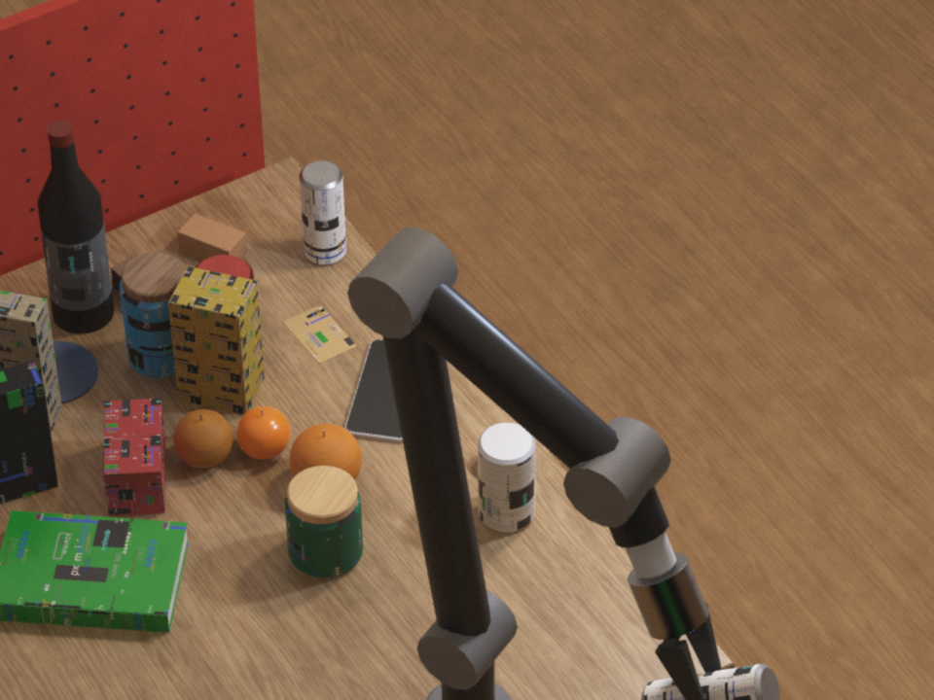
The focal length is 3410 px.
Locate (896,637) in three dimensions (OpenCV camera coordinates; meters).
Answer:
(0.631, 0.422, 5.004)

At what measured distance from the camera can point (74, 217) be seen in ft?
13.23

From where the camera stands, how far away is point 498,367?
10.804 ft

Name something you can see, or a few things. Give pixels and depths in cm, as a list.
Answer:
- jar (324, 521): 381.3 cm

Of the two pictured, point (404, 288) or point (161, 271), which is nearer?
point (404, 288)

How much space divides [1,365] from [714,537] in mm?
1506

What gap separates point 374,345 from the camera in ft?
13.56

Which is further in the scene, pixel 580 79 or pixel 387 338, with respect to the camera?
pixel 580 79

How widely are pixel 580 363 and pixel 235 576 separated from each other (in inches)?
63.22

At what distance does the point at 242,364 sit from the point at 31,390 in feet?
0.89

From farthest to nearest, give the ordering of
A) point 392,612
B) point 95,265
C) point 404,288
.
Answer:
point 95,265, point 392,612, point 404,288

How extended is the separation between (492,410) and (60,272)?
21.47 inches

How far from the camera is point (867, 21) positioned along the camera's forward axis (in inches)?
236.20

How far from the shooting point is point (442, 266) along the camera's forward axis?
3.28m

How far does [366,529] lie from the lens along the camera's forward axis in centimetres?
393.4

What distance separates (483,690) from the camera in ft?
11.95

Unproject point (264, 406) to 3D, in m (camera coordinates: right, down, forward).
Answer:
(-0.238, 0.067, 4.000)

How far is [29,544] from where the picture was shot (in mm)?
3883
